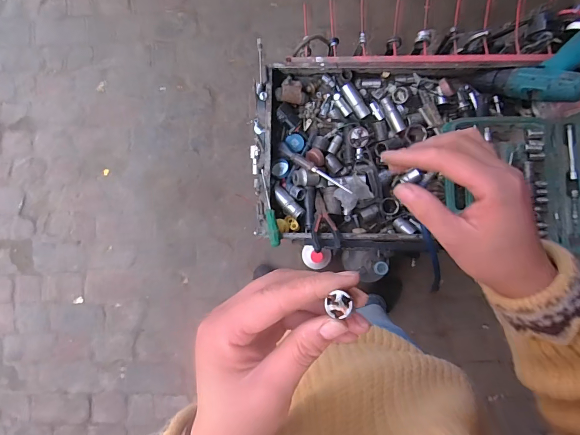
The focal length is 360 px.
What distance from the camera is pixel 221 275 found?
1396mm

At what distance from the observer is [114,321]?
1391 mm

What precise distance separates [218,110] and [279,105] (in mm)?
751

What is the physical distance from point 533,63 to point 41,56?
1.657 meters

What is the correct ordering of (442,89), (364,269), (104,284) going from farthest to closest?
(104,284) > (364,269) > (442,89)

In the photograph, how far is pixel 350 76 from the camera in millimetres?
705

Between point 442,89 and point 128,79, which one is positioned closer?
point 442,89

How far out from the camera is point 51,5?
4.758 ft

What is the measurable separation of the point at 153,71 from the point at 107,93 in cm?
21.1

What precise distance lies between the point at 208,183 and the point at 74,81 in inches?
27.15

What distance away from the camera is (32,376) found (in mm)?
1398

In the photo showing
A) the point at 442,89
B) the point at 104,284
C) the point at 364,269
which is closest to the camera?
the point at 442,89

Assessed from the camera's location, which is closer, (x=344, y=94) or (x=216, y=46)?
(x=344, y=94)

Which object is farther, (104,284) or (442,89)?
(104,284)

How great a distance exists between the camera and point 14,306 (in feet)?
4.694

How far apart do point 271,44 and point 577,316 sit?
1425 millimetres

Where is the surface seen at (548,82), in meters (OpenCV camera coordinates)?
(0.422, -0.221, 0.603)

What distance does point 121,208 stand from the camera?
4.699 ft

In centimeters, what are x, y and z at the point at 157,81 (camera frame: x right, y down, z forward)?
(-53.3, -54.5, 143.9)

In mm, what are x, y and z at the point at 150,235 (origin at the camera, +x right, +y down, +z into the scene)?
(-551, 71, 1423)

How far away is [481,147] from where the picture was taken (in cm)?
26.7

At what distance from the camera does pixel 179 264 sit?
1.422 metres

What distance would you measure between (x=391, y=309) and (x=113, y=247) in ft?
3.650
